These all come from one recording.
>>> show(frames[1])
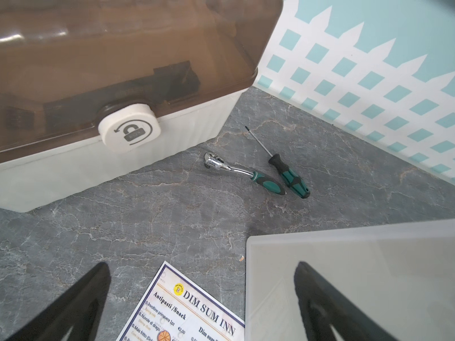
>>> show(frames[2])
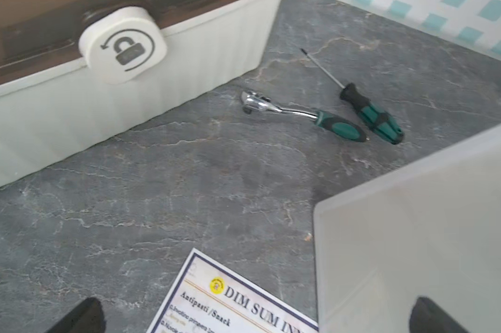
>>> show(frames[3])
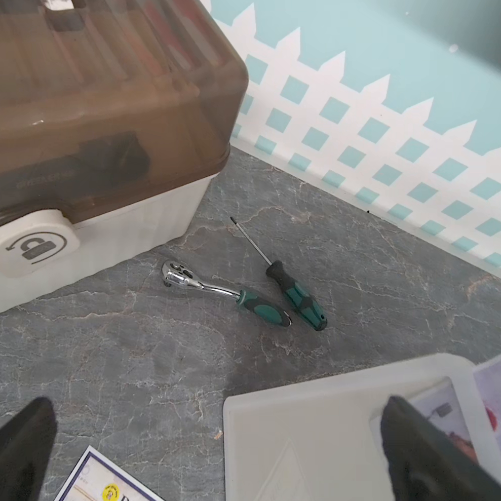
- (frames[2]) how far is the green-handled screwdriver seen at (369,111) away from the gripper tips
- 0.314 metres.
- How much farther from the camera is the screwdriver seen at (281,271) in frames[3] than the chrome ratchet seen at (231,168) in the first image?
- 0.077 metres.
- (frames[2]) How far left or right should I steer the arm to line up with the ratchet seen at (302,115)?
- Right: 0.055 metres.
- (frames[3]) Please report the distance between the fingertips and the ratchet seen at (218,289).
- 0.277 metres.
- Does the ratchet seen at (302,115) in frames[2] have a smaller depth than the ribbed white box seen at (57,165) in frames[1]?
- No.
